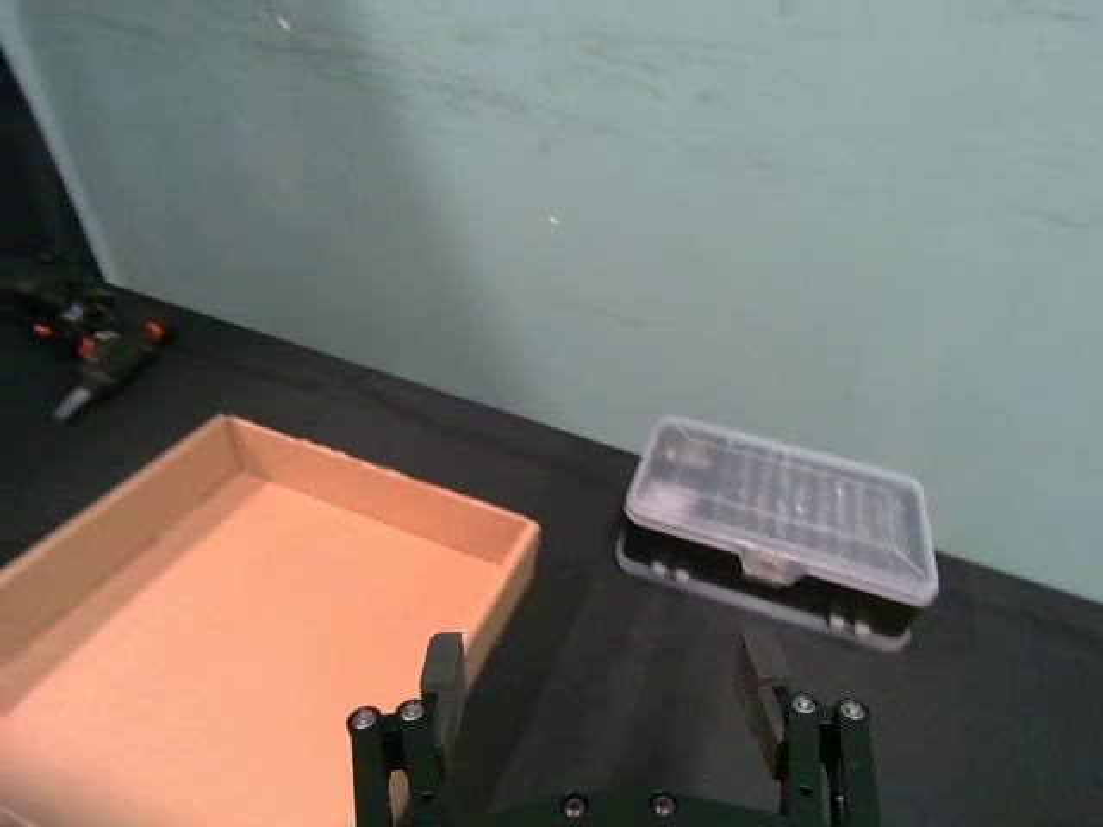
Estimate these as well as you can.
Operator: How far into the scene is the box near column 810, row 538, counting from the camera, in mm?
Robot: 342 millimeters.
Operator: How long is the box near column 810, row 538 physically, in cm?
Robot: 15.3 centimeters.
